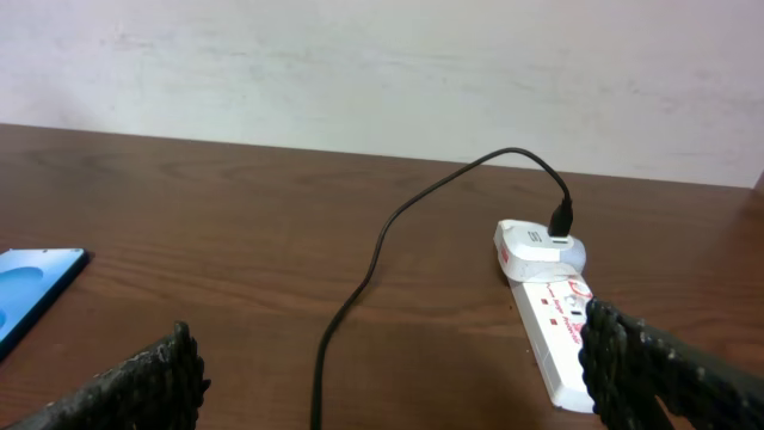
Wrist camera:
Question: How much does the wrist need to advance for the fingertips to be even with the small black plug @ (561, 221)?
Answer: about 23.1 cm

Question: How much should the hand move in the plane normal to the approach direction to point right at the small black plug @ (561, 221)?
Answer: right by 15.7 cm, down by 7.5 cm

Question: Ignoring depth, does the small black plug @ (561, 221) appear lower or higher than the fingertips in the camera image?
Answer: higher

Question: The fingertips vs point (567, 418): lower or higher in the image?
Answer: higher

